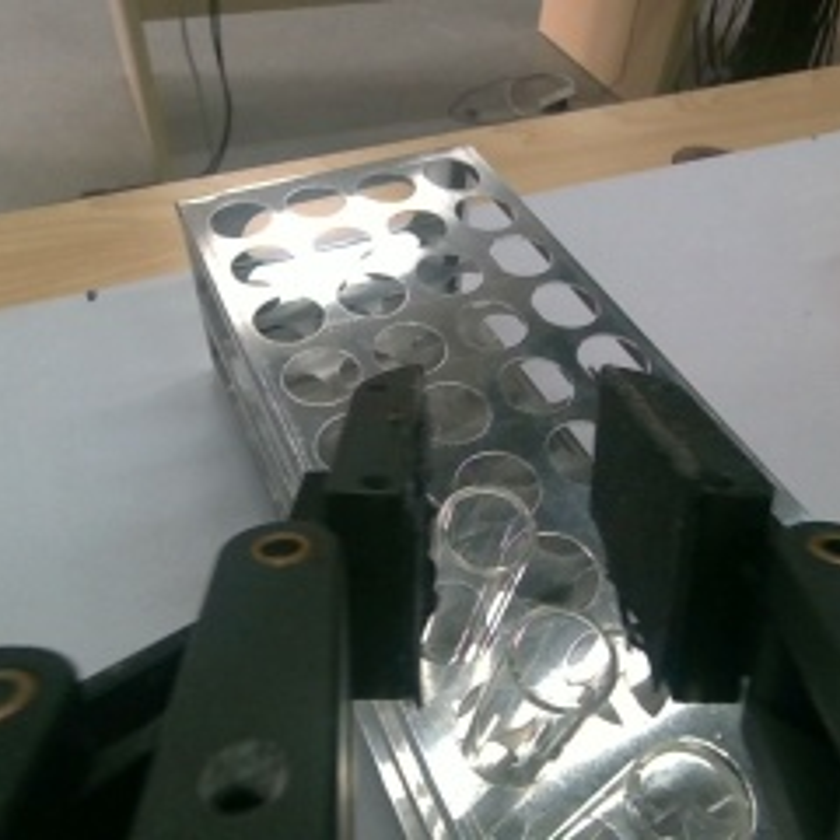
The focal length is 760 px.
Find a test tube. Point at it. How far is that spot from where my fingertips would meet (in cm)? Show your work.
Where the fingertips would meet: at (500, 433), depth ≈ 11.2 cm
Test tube: at (551, 684), depth ≈ 13.8 cm
Forward = object depth - fingertip depth = 13.8 - 11.2 = 2.6 cm
Right of the fingertips ≈ 1.2 cm
Down from the fingertips ≈ 4.6 cm
Straight-line distance = √(forward² + right² + down²) = √(2.6² + 1.2² + 4.6²) = 5.4 cm
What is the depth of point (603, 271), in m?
0.342
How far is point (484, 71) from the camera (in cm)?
198.8
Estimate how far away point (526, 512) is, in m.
0.163
